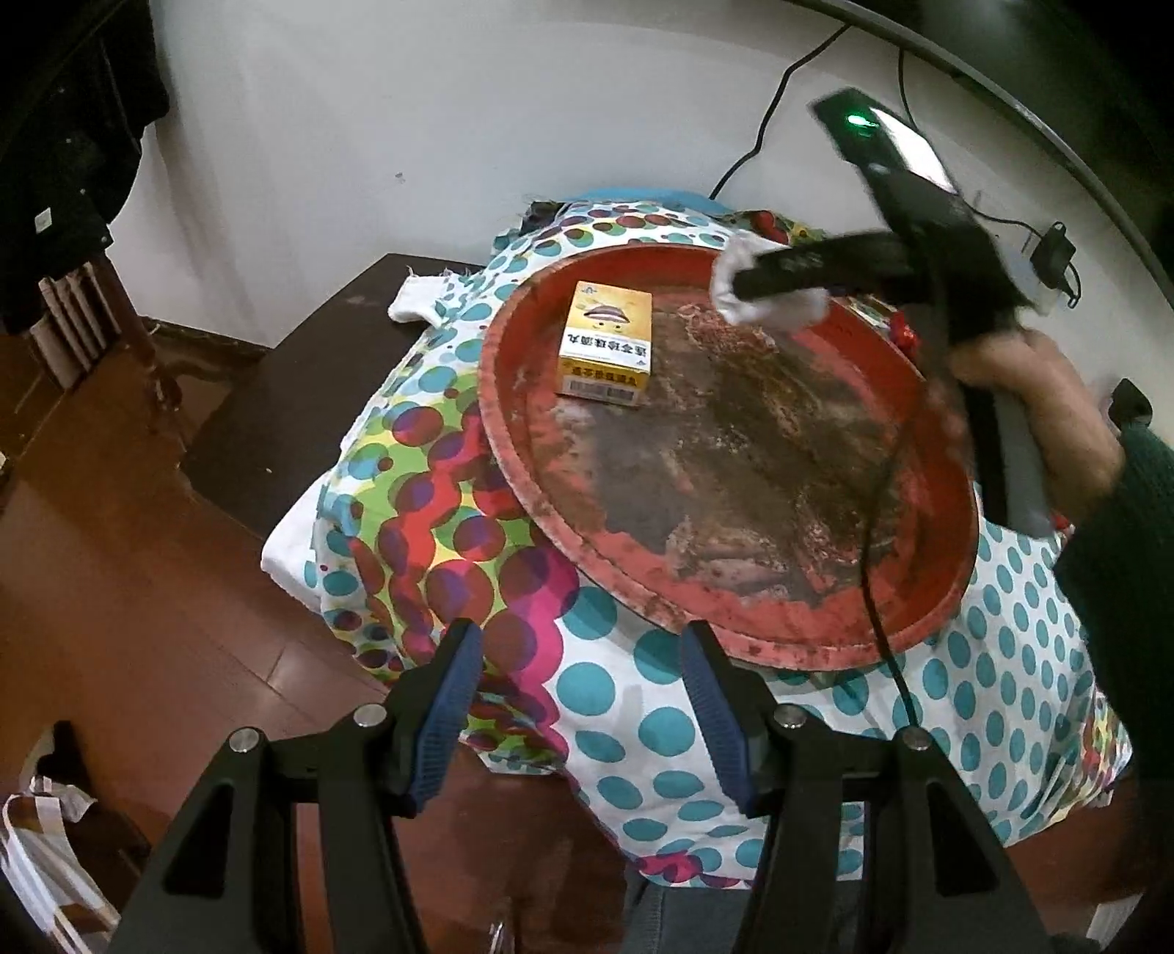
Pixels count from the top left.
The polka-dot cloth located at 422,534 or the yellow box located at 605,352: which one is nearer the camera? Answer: polka-dot cloth
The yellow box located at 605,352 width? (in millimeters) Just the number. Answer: 51
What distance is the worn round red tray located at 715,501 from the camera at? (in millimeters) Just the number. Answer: 230
